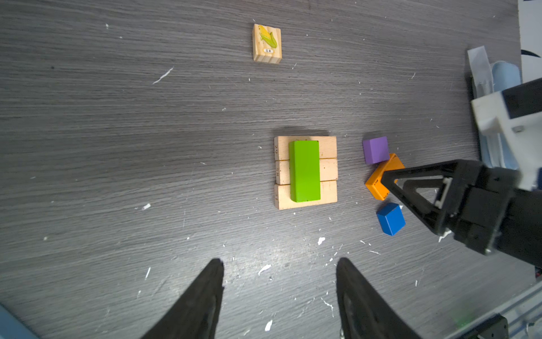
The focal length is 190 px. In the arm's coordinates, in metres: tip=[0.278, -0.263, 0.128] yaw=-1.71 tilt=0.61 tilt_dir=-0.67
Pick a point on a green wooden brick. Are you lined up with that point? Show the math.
Green wooden brick: at (304, 171)
Going straight down, the gripper lands at: (238, 219)
Error right in the picture ≈ 0.064 m
Error up in the picture ≈ 0.047 m
Picture right, in the arm's axes = (cos(yaw), sin(yaw)) = (cos(-1.71), sin(-1.71)) = (-0.139, -0.990)
Picture up, in the arm's axes = (-sin(yaw), cos(yaw)) = (0.990, -0.139)
Move = error right × picture right + error up × picture up = 0.064 × (-0.139, -0.990) + 0.047 × (0.990, -0.139) = (0.038, -0.070) m
New position = tip + move = (0.278, -0.263) + (0.038, -0.070) = (0.316, -0.333) m
Length of the move = √(0.038² + (-0.070)²) = 0.080 m
Lined up (within 0.02 m)? 0.080 ≥ 0.02, so no
